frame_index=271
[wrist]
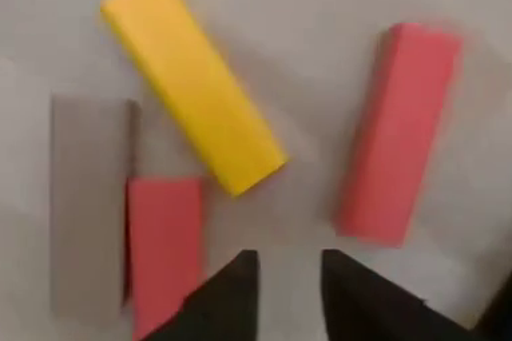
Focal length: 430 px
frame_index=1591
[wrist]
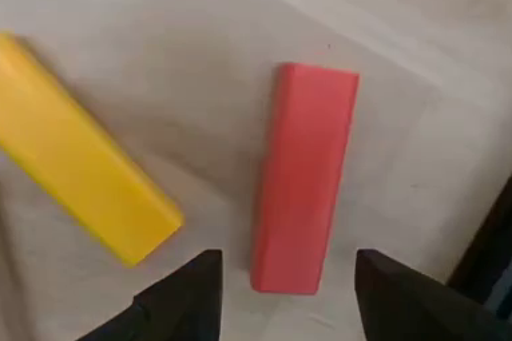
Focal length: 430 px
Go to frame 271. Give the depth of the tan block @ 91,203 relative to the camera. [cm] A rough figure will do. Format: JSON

{"value_cm": 14}

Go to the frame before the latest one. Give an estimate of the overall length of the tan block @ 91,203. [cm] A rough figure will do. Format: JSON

{"value_cm": 8}

